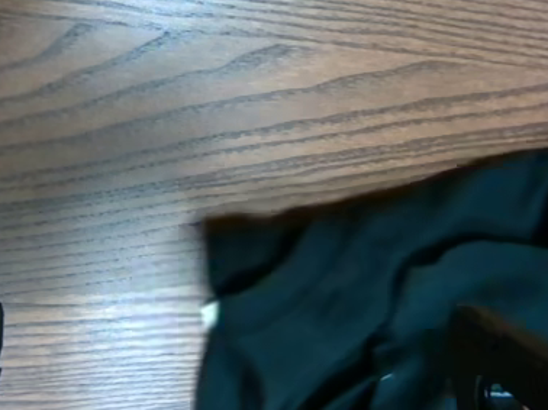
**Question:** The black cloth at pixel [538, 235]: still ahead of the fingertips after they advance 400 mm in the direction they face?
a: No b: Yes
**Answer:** a

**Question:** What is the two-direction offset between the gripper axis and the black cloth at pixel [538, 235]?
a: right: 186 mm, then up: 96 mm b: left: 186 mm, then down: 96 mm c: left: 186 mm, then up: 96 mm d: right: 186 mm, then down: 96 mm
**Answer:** d

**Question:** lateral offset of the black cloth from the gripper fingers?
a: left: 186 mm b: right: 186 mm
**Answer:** b

